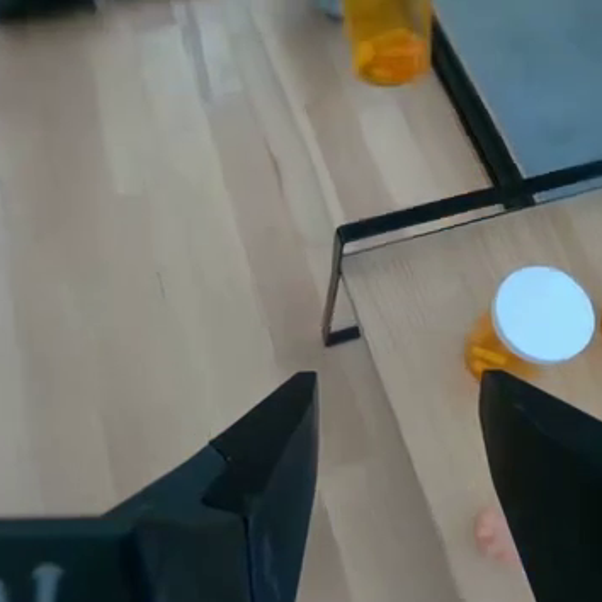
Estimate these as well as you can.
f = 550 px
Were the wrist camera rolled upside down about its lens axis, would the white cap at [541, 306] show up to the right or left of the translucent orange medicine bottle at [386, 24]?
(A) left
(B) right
A
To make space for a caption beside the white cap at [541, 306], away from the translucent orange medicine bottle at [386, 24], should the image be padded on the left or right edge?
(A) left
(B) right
B
